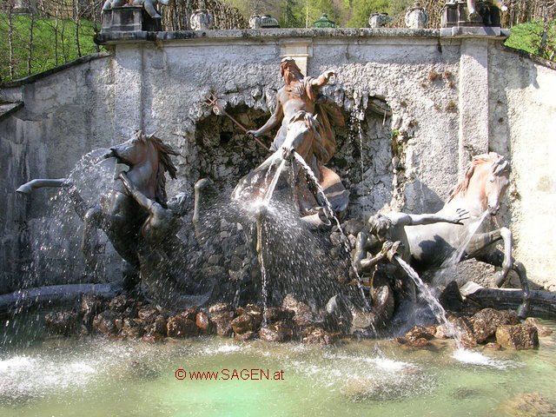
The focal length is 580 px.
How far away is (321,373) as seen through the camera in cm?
388

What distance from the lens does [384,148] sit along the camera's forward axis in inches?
315

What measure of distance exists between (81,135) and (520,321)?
5.61 m

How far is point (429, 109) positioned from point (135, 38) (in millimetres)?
3874

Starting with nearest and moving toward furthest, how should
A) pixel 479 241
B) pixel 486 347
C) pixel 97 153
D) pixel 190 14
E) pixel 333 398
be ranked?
pixel 333 398 < pixel 486 347 < pixel 479 241 < pixel 97 153 < pixel 190 14

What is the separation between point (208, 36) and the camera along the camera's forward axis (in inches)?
295

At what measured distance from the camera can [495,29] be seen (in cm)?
732

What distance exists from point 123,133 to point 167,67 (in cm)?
103

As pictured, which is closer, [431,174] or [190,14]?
[431,174]

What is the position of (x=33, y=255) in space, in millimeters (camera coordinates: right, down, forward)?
(-2928, 567, 6996)

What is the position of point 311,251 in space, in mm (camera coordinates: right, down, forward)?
(324, 417, 5660)

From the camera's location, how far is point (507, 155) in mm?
7410

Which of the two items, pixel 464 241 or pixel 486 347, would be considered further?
pixel 464 241

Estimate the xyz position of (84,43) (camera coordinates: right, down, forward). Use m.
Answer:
(-3.62, -3.08, 10.94)

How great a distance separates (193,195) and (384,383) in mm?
4465

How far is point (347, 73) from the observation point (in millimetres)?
7566

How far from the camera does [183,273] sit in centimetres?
538

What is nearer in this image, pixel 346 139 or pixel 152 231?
pixel 152 231

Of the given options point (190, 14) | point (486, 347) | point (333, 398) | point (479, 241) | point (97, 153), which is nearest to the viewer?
point (333, 398)

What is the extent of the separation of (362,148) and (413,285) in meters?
3.37

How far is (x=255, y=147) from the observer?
8.38m

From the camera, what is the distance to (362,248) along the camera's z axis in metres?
5.07

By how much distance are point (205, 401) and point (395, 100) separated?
206 inches
